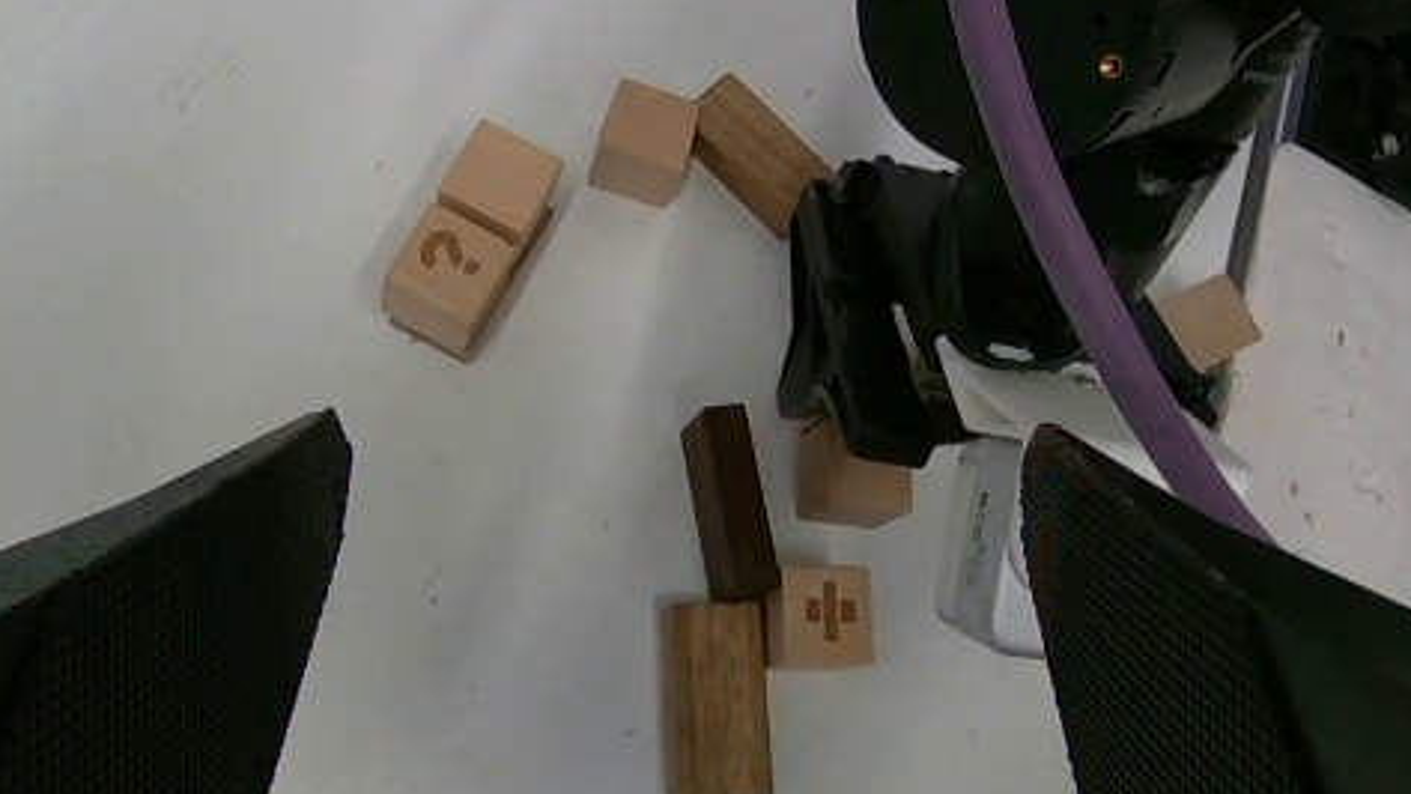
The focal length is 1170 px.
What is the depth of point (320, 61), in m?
0.408
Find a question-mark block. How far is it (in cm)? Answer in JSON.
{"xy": [445, 285], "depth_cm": 34.7}
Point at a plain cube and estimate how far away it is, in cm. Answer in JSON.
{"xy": [645, 147], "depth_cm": 40.1}
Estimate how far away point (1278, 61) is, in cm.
24.6
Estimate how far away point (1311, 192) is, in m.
0.521
